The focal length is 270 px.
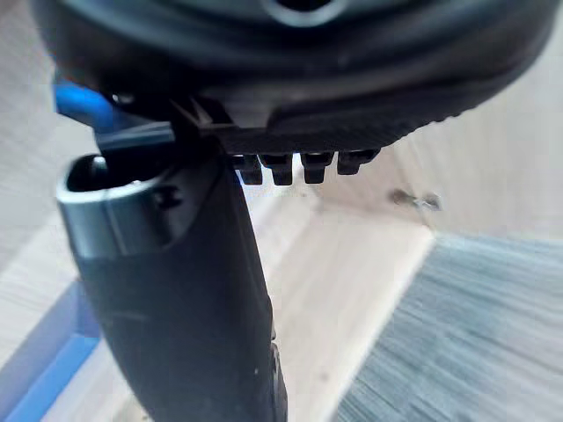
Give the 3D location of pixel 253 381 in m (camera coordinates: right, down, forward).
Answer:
(-0.009, 0.044, 0.069)

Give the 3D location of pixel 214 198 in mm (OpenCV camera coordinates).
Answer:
(-16, -3, 57)

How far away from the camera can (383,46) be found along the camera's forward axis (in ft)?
0.139

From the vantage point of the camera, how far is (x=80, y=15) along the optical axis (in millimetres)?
38

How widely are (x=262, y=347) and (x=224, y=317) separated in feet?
0.065

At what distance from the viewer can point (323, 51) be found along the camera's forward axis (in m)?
0.043

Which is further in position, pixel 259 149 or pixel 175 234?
pixel 259 149

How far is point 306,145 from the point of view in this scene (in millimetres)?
71

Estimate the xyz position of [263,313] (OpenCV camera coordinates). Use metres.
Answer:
(-0.007, 0.028, 0.076)

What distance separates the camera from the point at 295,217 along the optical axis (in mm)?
739

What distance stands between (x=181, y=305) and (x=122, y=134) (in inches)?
1.36

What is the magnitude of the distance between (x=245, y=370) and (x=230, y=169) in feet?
0.165

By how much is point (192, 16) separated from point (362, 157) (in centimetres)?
7.7

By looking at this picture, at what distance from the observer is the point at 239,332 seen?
0.063 m

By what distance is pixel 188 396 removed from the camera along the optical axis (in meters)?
0.061

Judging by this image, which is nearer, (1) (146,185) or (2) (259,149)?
(1) (146,185)

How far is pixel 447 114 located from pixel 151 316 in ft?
0.245

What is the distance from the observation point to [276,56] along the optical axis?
43 mm

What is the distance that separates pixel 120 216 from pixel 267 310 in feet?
0.170

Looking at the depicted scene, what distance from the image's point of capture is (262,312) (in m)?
0.075
